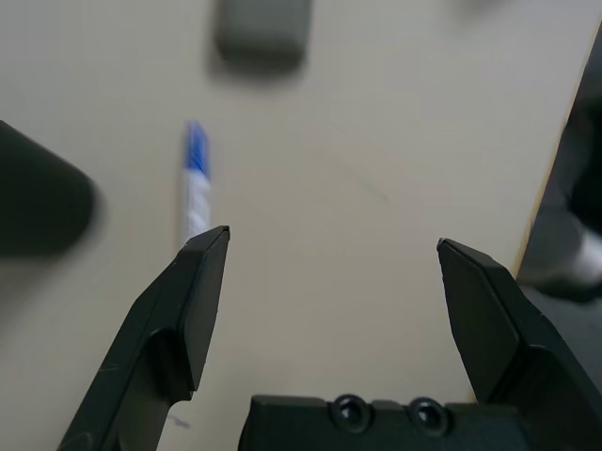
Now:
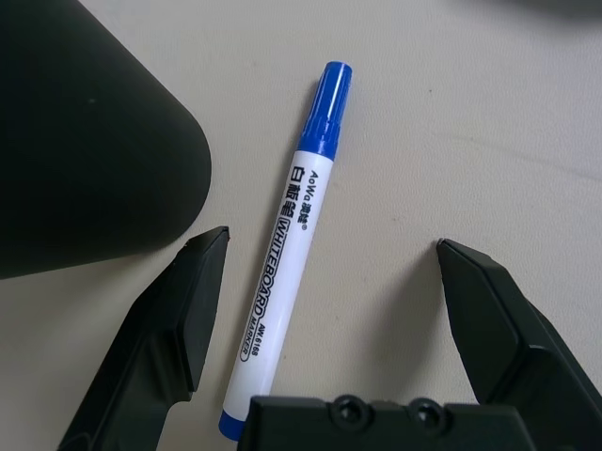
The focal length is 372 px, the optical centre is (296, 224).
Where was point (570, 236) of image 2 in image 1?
[278, 187]
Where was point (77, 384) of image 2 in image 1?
[31, 354]
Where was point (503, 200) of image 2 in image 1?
[244, 179]
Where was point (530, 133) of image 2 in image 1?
[247, 144]
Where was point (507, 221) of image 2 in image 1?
[248, 188]
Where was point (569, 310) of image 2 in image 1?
[288, 222]
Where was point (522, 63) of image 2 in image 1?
[235, 112]
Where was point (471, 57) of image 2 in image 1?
[210, 114]
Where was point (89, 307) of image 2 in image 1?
[27, 305]
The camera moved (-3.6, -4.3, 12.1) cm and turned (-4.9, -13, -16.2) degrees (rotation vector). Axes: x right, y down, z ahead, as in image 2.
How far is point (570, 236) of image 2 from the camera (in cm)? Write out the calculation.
Same point in image 1: (278, 187)
Lens distortion: too large to triangulate
Depth by eye ≈ 11.9 cm
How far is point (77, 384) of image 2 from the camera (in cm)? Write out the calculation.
Same point in image 1: (31, 354)
Lens distortion: small
Corrected for the turn = (31, 354) rotated by (4.9, 13, 16.2) degrees = (128, 249)
Shift in y = 249 - 384 = -135 px
Pixels from centre = 249 - 224 = 25 px
Depth = (focal length · move down - pixels from centre · move ahead) / shift = (372 · (-4.3) - 25 · 12.1) / (-135) = (-1599.6 - 302.5) / (-135) = -1902.1 / (-135) = 14.1 cm
